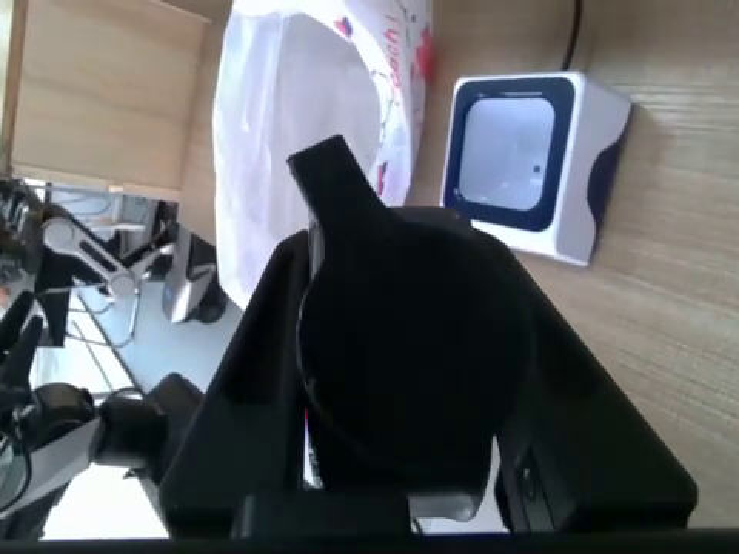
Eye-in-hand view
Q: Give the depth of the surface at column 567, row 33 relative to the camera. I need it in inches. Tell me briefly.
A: Around 14.4 inches.
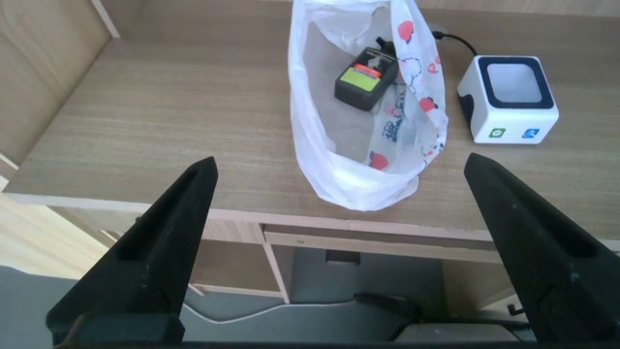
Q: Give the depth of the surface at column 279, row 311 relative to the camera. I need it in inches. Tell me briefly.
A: Around 40.0 inches.
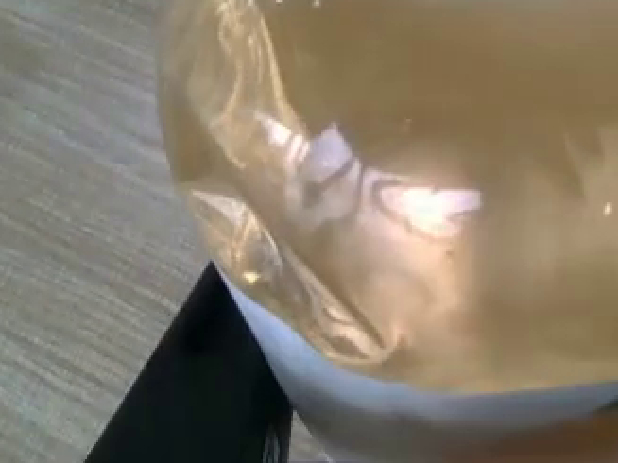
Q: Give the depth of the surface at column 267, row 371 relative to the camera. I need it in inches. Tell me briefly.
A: Around 3.3 inches.
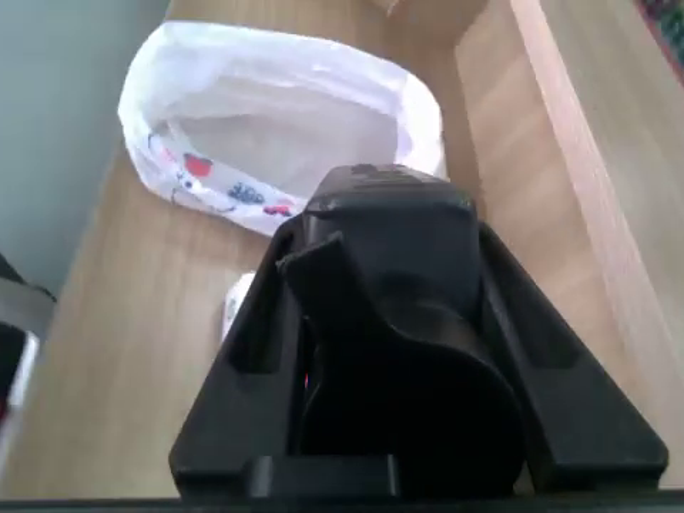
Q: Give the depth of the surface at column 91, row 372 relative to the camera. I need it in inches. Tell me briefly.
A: Around 13.9 inches.
